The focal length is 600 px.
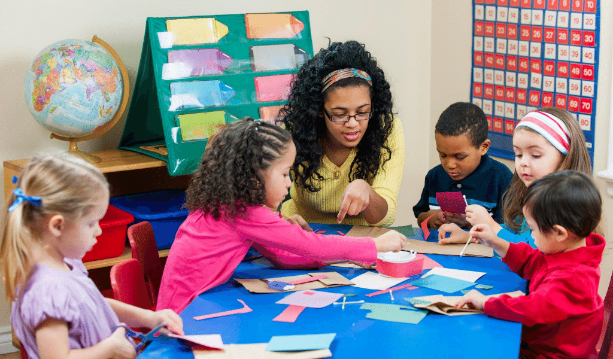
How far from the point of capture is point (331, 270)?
175 cm

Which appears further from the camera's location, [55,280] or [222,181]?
[222,181]

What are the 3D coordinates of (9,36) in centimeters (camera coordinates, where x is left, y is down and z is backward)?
(133, -64, -268)

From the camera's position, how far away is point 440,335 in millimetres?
1289

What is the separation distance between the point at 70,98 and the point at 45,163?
126 cm

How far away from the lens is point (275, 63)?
286 centimetres

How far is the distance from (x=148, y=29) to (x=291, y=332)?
1.73m

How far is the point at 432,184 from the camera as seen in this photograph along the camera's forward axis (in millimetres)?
2576

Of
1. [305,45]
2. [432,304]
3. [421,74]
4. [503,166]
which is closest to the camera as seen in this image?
[432,304]

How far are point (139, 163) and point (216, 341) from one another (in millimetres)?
1463

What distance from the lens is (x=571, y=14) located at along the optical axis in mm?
2779

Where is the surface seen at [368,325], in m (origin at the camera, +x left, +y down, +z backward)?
(-0.14, 0.33, -1.35)

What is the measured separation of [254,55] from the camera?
2.82m

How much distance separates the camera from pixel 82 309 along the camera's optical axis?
121 centimetres

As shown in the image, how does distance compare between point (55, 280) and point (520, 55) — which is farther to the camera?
point (520, 55)

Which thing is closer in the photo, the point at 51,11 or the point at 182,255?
the point at 182,255

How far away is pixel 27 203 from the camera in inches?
46.2

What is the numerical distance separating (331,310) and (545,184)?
61 cm

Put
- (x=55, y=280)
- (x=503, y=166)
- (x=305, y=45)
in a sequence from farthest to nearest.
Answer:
1. (x=305, y=45)
2. (x=503, y=166)
3. (x=55, y=280)

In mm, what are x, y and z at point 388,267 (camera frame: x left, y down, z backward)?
(-229, 244, -1665)

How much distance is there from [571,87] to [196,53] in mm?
1756

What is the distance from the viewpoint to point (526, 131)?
184 centimetres

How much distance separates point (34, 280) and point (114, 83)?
1.48m
